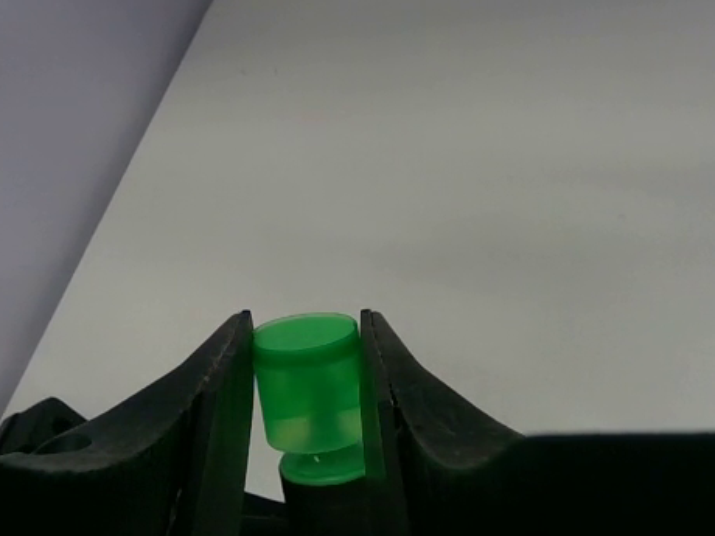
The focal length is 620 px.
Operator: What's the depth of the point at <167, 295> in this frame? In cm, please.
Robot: 57.1 centimeters
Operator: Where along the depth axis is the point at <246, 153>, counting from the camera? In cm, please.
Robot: 60.0 centimeters
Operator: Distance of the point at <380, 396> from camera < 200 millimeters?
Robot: yes
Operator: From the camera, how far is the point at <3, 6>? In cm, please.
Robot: 60.4 centimeters
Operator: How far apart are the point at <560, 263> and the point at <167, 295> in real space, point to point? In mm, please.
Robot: 358 millimeters
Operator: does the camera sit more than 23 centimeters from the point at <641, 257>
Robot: yes
